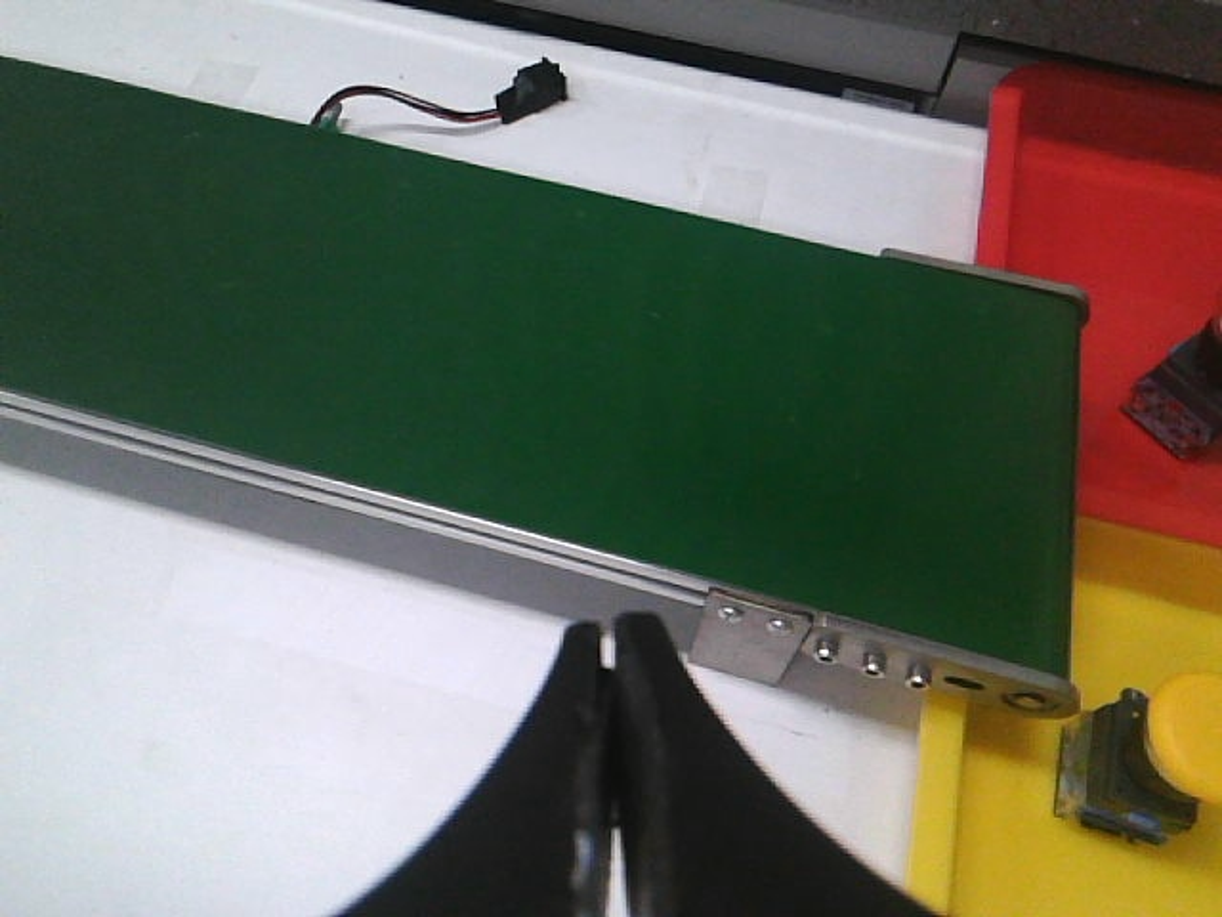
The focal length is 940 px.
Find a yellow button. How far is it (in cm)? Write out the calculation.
Location: (1186, 707)
Edges: (1184, 675), (1184, 791)
Size in the image = 791 - 675 = 116 px
Physical size ≈ 3.3 cm
Distance = focal length * physical size / size in the image = 940 * 3.3 / 116 = 26.7 cm
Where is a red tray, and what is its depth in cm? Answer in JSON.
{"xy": [1104, 161], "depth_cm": 48.6}
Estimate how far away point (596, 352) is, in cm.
33.9
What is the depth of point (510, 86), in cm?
49.4
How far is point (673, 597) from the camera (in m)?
0.303
